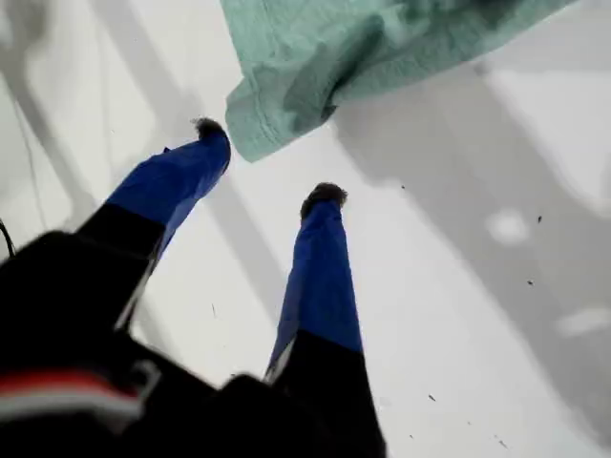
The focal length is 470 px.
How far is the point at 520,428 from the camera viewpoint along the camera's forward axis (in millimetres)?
225

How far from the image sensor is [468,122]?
17.9 centimetres

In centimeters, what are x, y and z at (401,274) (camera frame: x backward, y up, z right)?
(-23.1, -2.2, 4.9)

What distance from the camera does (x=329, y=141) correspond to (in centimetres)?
22.1

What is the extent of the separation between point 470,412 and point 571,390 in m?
0.05

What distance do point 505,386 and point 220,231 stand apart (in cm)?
18.2

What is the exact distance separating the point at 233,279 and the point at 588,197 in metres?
0.21

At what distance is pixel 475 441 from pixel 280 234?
0.494ft

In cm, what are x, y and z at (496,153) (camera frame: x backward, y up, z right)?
(-17.8, 2.9, 7.3)

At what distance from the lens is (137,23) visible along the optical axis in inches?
10.45

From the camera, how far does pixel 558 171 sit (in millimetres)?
168

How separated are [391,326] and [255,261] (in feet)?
0.31

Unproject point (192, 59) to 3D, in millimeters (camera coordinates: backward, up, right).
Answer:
(-252, 91, -59)

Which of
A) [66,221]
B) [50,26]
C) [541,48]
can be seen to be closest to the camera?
[541,48]

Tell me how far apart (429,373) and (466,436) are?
0.128 feet

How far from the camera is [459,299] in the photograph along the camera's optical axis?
0.22m

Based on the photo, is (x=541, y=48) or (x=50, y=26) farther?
(x=50, y=26)

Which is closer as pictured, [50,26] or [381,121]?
[381,121]

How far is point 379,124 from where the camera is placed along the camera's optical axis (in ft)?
0.66

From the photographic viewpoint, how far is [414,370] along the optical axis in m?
0.25

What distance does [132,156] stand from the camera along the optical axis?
32.3 centimetres

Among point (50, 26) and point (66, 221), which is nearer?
point (50, 26)

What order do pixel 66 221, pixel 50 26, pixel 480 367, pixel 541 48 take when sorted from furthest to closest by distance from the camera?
pixel 66 221 > pixel 50 26 > pixel 480 367 > pixel 541 48
